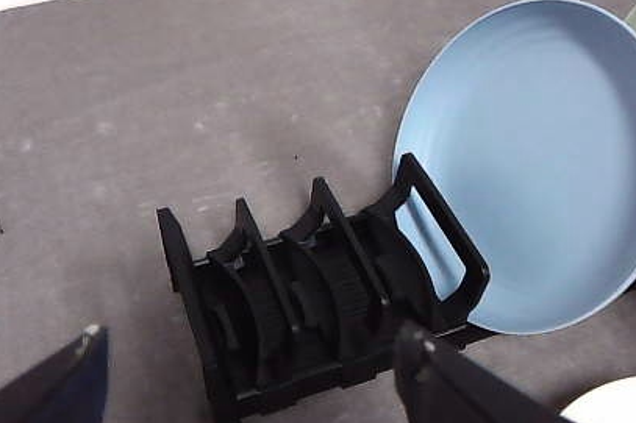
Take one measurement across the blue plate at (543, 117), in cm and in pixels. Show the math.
Physical size ≈ 19.0 cm
Edges: (482, 18), (615, 297)
Size in pixels = √((615 - 482)² + (297 - 18)²) = 309 px
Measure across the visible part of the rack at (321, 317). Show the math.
Physical size ≈ 17.7 cm
Edges: (187, 320), (467, 236)
Size in pixels = √((467 - 187)² + (320 - 236)²) = 292 px
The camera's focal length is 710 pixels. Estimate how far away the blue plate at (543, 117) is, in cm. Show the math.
Depth = focal length · physical size / size in pixels = 710 · 19.0 / 309 = 43.7 cm
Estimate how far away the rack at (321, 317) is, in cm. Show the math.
Depth = focal length · physical size / size in pixels = 710 · 17.7 / 292 = 43.0 cm
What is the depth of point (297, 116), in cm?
61.7
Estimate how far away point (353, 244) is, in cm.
43.1
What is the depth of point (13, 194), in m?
0.567
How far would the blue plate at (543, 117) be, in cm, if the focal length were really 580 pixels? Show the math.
Depth = focal length · physical size / size in pixels = 580 · 19.0 / 309 = 35.7 cm
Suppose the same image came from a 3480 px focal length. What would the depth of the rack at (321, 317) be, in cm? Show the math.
Depth = focal length · physical size / size in pixels = 3480 · 17.7 / 292 = 210.9 cm
